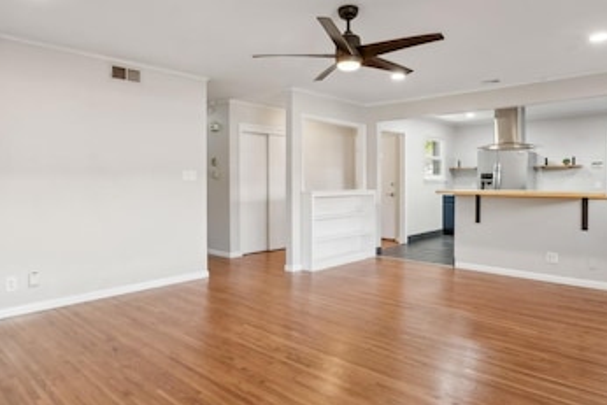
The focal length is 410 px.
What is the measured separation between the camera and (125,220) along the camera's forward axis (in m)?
4.76

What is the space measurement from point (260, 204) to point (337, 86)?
2637mm

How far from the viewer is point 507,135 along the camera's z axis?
5.50 meters

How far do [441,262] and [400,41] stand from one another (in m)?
4.15

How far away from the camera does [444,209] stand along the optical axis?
30.4 ft

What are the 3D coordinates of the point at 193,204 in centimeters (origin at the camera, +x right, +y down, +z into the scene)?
(-134, 2, 536)

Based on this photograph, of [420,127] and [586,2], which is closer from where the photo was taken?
[586,2]

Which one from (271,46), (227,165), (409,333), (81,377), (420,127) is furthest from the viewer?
(420,127)

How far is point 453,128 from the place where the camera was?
9.27 metres

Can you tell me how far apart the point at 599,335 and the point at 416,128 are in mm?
5850

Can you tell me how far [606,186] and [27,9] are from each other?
351 inches

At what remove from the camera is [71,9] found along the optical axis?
330cm

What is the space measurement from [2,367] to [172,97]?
3237 mm

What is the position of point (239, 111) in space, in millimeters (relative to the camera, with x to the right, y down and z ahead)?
(-989, -1481, 6858)

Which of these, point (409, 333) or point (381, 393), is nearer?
point (381, 393)

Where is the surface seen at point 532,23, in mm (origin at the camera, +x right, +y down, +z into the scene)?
(1871, -1448, 3211)

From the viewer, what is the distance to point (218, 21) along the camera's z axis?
11.3ft

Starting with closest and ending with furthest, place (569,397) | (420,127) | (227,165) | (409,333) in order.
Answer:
(569,397) < (409,333) < (227,165) < (420,127)

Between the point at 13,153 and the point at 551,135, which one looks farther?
the point at 551,135

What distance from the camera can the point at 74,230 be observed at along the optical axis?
4.41 meters

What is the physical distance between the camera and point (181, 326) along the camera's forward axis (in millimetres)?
3572

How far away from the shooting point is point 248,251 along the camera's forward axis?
7.12 metres

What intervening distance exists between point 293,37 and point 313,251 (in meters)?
2.98
